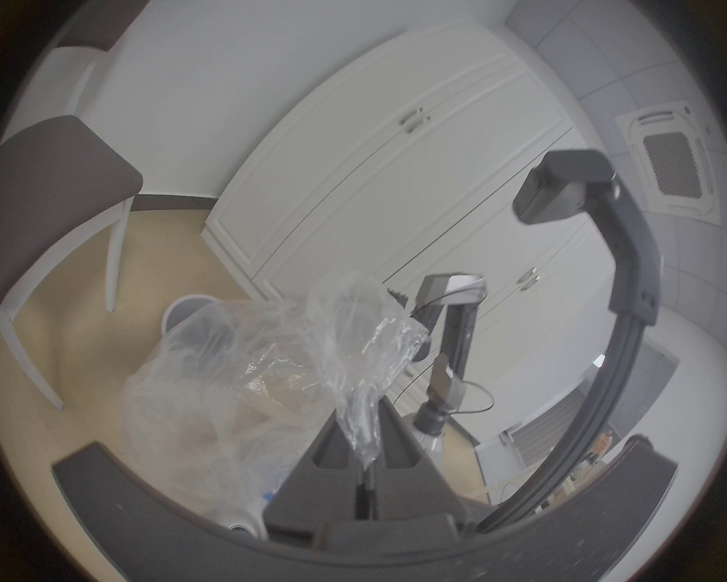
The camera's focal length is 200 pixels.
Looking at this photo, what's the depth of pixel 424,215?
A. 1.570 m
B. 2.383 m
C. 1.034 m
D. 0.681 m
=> D
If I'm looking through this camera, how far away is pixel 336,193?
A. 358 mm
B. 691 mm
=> B
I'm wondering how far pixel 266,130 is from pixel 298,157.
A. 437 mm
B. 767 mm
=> A
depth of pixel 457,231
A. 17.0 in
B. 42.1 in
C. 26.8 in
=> C
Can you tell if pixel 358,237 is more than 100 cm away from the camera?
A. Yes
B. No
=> B
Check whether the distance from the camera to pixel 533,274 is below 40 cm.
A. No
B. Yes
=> A
